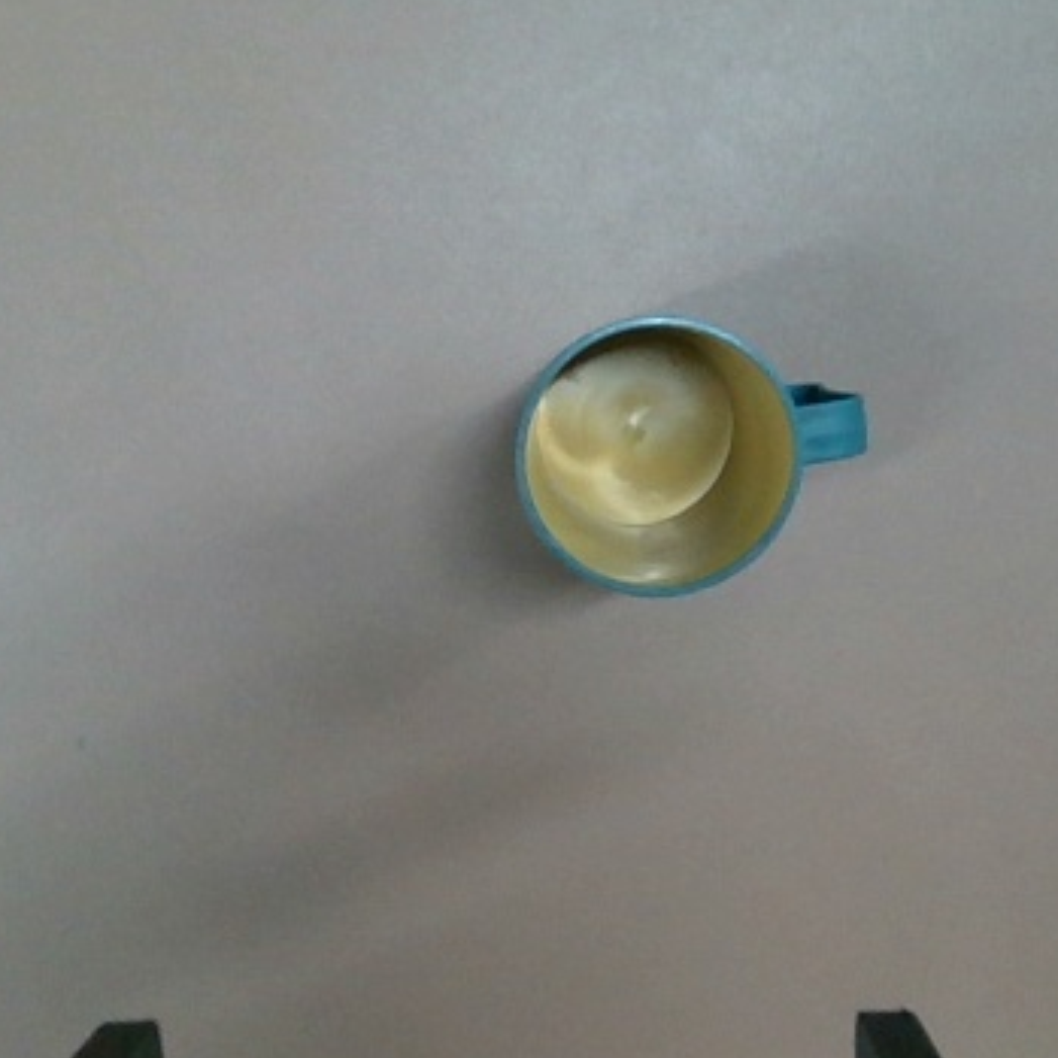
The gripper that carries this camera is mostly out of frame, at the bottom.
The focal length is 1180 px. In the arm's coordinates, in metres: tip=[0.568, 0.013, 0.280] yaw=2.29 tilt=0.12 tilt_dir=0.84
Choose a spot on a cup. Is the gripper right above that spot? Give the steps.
Cup: pixel (665, 447)
Spot straight below the gripper: (547, 585)
Error right in the picture ≈ 0.045 m
Error up in the picture ≈ 0.051 m
Picture right, in the arm's axes = (cos(yaw), sin(yaw)) = (cos(2.29), sin(2.29)) = (-0.659, 0.752)
Picture up, in the arm's axes = (-sin(yaw), cos(yaw)) = (-0.752, -0.659)
Move = error right × picture right + error up × picture up = 0.045 × (-0.659, 0.752) + 0.051 × (-0.752, -0.659) = (-0.068, 0.000) m
New position = tip + move = (0.568, 0.013) + (-0.068, 0.000) = (0.500, 0.013) m
Length of the move = √((-0.068)² + 0.000²) = 0.068 m
Lined up (within 0.02 m)? 0.068 ≥ 0.02, so no
